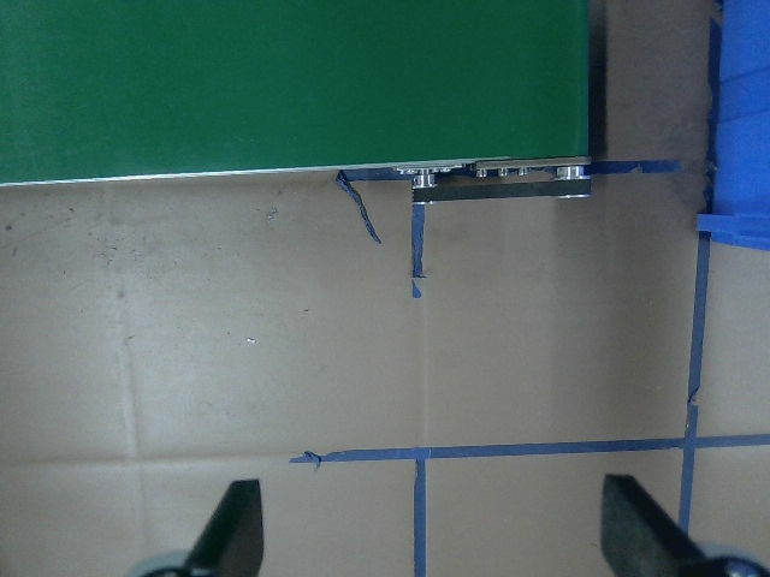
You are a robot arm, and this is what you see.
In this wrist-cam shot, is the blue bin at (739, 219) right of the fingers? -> yep
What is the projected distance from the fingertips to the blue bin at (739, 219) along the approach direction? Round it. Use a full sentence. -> Along the gripper's pointing direction, the blue bin at (739, 219) lies ahead of the fingertips by 26 centimetres.
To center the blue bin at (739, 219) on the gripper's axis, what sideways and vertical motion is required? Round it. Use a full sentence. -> To line the gripper up with the blue bin at (739, 219) in its own frame, it should move 24 centimetres to the right and 8 centimetres up.
